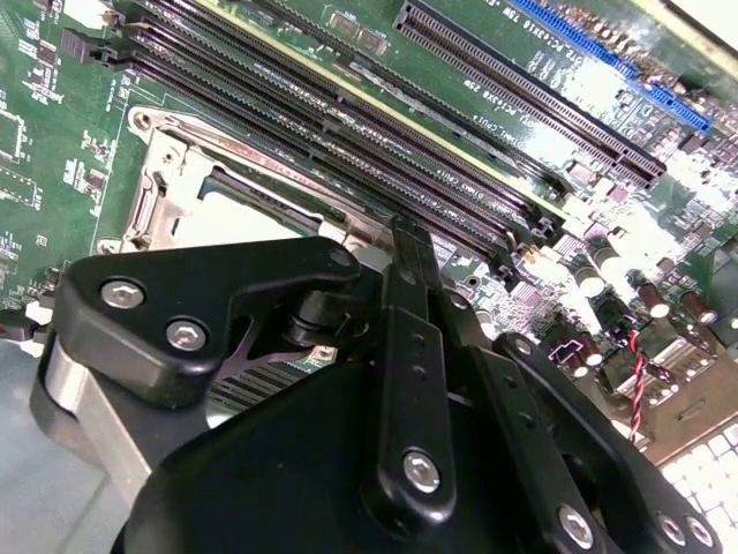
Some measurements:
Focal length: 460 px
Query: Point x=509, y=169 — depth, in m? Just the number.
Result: 0.143
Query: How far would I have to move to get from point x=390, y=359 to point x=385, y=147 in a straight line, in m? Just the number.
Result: 0.082
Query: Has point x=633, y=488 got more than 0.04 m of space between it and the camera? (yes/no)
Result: yes
